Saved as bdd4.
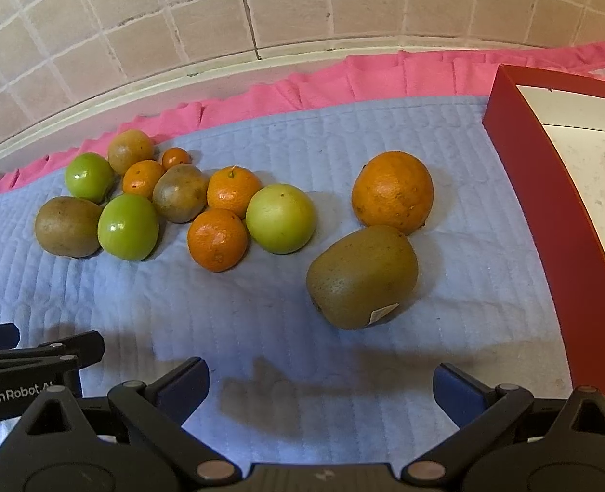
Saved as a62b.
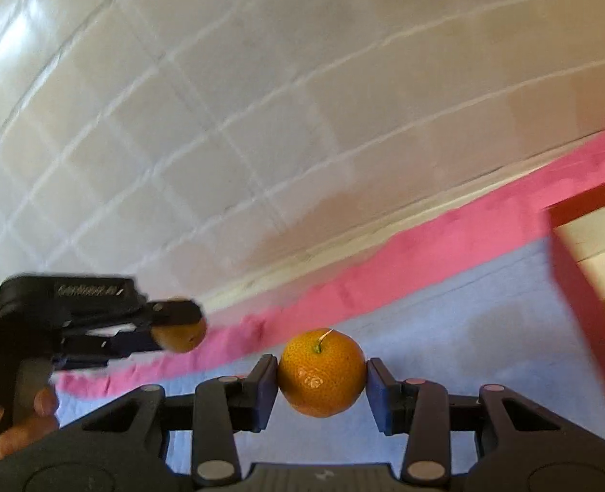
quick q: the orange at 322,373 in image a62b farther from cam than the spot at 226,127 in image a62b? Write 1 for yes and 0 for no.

0

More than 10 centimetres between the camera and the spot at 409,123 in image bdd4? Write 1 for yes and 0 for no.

1

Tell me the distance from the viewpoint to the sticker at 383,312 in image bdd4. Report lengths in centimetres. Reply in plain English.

Somewhere near 19.2 centimetres.

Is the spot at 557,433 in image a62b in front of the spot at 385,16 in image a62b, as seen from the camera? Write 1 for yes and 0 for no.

1

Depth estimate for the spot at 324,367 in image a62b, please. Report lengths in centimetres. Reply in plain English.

It's about 11.8 centimetres away.

